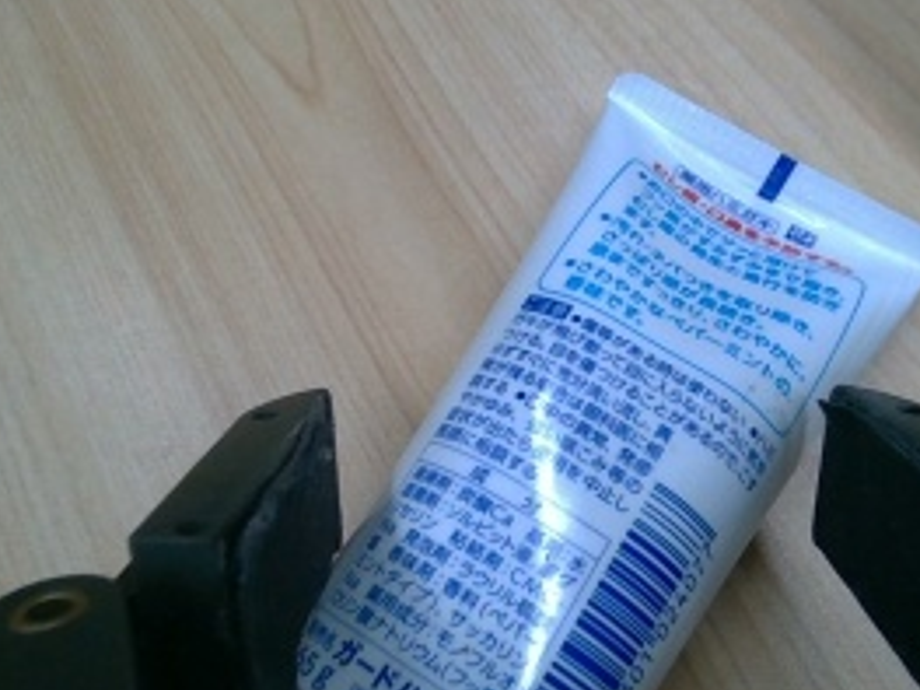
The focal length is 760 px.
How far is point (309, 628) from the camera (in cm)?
8.0
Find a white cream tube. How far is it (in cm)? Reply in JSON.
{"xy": [613, 488], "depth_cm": 9.3}
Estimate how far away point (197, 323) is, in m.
0.132
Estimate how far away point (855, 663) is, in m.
0.111
